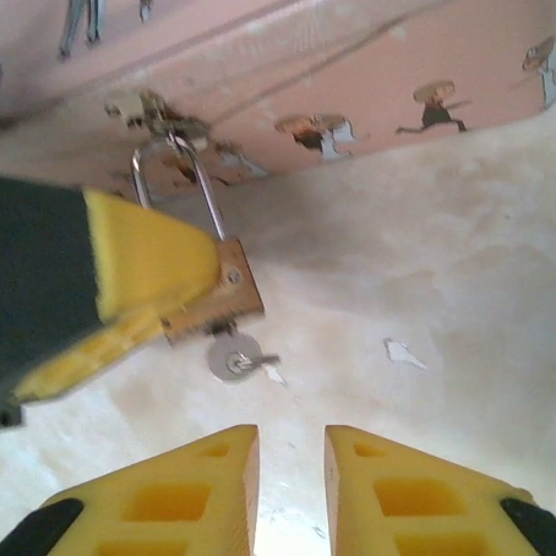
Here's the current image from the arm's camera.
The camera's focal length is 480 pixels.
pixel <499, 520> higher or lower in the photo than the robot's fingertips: lower
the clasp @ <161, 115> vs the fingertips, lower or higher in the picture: higher
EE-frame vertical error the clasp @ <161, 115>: 5 cm up
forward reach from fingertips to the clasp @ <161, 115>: 10 cm
